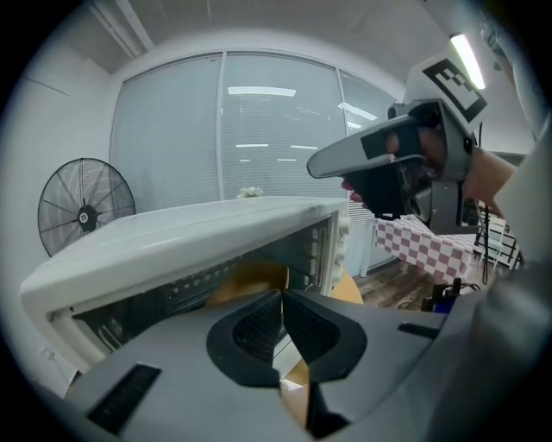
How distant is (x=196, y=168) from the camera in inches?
32.05

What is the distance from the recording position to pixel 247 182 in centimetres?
92.3

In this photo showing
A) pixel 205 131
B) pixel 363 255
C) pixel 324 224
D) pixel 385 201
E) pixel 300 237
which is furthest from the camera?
pixel 363 255

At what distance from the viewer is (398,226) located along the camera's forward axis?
0.89 meters

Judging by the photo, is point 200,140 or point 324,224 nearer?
point 324,224

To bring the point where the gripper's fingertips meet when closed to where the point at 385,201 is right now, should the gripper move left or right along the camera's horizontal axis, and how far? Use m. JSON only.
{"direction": "right", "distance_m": 0.111}

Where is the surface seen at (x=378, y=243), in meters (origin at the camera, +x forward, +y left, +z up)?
(1.086, -0.986, -0.210)

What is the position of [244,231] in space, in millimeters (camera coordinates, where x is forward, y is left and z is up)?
(86, 23, -7)

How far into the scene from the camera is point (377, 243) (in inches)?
43.08

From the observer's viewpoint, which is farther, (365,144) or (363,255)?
(363,255)

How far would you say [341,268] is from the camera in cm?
28.0

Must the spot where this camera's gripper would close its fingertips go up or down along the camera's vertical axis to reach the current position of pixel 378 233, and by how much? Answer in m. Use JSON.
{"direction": "down", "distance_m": 0.063}

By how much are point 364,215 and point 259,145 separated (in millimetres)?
1204

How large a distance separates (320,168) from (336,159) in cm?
1.9

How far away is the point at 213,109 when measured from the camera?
72.2 cm

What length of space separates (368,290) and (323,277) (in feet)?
4.52

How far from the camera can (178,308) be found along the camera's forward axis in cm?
23.6

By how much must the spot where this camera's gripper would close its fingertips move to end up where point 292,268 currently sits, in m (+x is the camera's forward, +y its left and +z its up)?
(0.217, -0.031, -0.070)

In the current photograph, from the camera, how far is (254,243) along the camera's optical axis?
3.84 inches

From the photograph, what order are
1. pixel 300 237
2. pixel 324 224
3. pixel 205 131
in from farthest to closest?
pixel 205 131 → pixel 300 237 → pixel 324 224

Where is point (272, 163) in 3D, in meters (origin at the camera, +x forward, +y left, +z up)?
(0.926, 0.038, 0.438)

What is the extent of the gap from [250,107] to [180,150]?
0.61m

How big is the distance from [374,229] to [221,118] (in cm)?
167.0

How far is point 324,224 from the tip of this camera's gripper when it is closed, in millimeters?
162

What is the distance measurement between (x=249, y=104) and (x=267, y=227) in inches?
44.47

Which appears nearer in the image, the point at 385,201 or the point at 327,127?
the point at 385,201

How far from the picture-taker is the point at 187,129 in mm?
722
